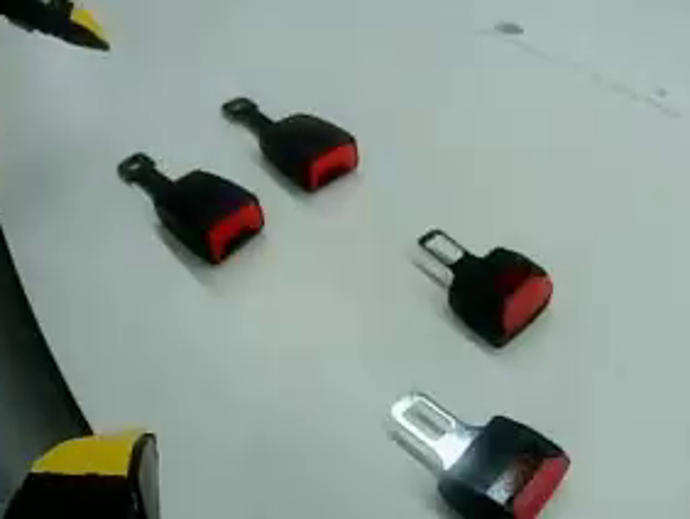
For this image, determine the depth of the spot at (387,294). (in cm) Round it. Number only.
33
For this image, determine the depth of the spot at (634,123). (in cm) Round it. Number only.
47
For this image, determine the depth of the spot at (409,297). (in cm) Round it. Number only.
33
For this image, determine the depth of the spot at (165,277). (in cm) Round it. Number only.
35
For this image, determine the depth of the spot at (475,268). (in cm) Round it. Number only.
31
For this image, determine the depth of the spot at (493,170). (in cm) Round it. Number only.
42
